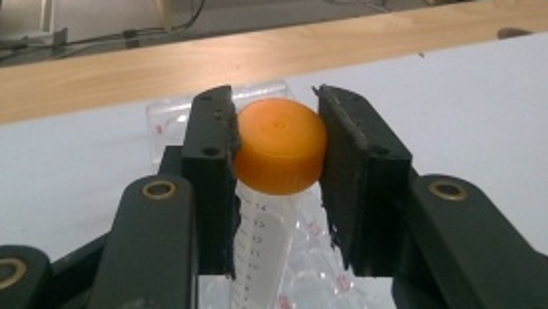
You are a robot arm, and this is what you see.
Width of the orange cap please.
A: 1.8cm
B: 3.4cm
A
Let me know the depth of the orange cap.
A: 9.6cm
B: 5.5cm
A
